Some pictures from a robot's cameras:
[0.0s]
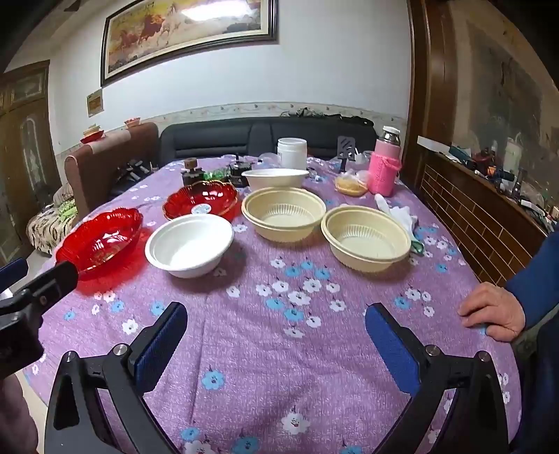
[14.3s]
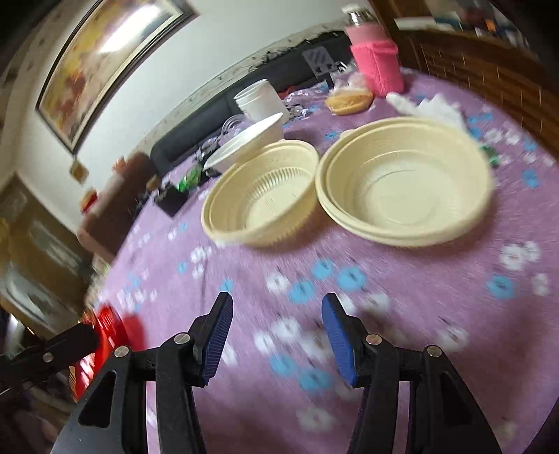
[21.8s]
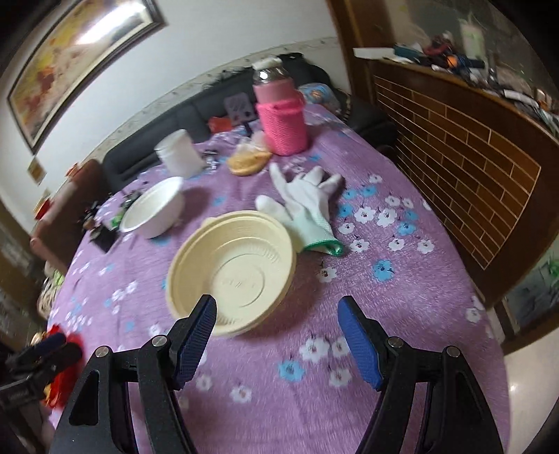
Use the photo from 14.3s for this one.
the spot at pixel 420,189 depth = 16.2 cm
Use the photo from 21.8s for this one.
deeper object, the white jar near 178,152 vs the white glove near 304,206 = The white jar
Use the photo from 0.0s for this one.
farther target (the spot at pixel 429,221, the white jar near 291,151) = The white jar near 291,151
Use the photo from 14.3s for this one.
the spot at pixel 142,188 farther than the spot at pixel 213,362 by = 141.9 cm
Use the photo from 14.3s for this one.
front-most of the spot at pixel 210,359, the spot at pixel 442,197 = The spot at pixel 210,359
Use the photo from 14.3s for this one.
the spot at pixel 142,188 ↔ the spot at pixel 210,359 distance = 185.1 cm
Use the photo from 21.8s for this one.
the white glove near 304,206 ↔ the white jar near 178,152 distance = 33.1 cm
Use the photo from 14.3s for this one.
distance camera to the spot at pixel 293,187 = 25.8 cm
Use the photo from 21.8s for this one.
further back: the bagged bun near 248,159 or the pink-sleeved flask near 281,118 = The bagged bun
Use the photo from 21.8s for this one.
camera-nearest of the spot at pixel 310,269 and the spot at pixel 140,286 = The spot at pixel 310,269
